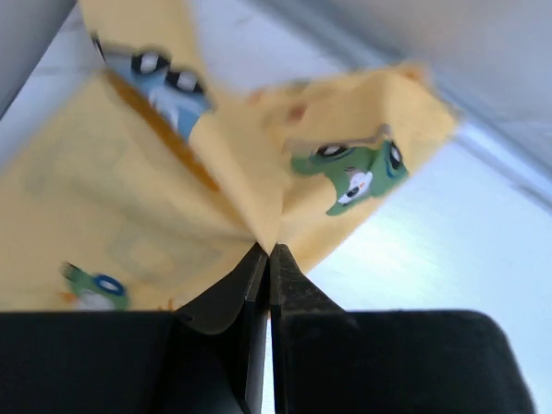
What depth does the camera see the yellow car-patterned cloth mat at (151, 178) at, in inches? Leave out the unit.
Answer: 9.0
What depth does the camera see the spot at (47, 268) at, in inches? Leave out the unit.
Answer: 9.3
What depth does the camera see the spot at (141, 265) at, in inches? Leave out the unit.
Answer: 9.5
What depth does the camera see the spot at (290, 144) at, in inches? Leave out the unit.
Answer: 9.5
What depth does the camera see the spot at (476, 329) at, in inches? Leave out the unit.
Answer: 1.3
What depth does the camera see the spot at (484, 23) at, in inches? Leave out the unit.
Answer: 8.8
